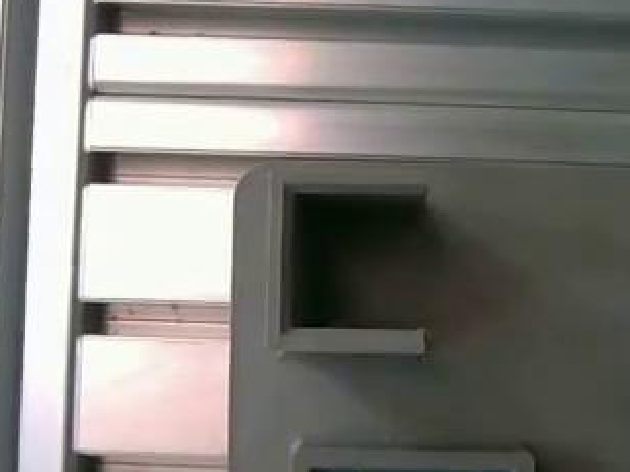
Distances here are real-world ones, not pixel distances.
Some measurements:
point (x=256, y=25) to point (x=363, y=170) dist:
2.0 inches.
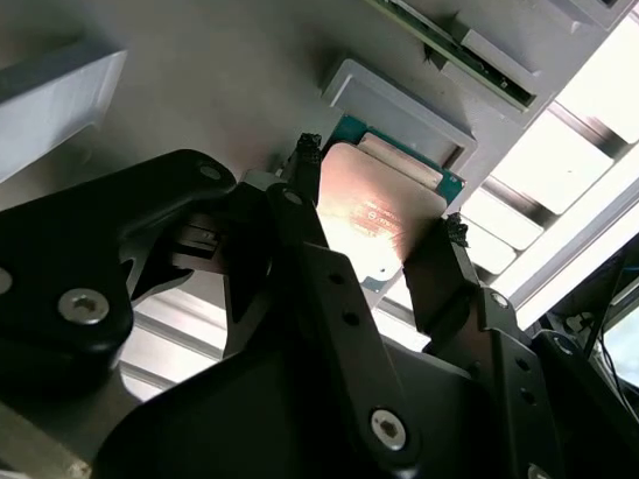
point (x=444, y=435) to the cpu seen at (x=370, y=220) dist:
3.3 inches.
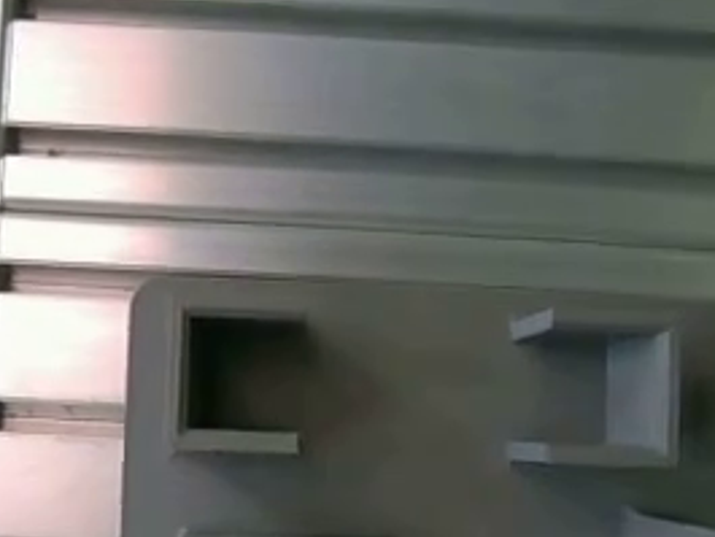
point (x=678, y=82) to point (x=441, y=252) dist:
3.4 inches.
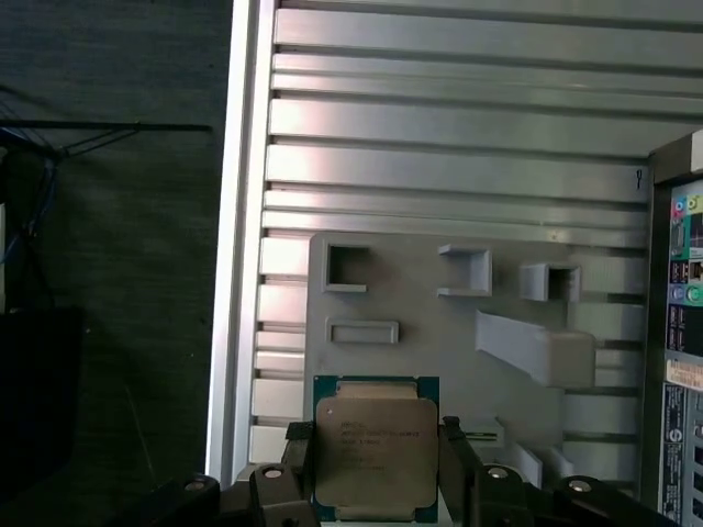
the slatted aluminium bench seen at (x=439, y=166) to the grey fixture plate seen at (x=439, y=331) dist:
5.5 inches.
